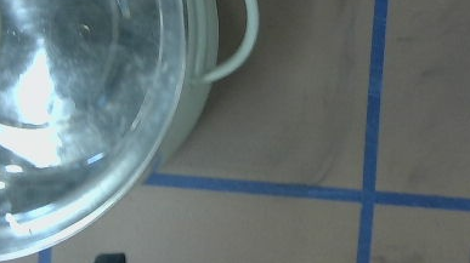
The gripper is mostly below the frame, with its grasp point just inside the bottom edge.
Determine the lateral and vertical displacement of the end effector required to align it with the lid in the end effector's frame. Report lengths in cm.
Answer: left by 14.8 centimeters, then up by 5.5 centimeters
Give me the range from the camera to the lid. Report lengths in cm.
Answer: roughly 33.4 centimeters
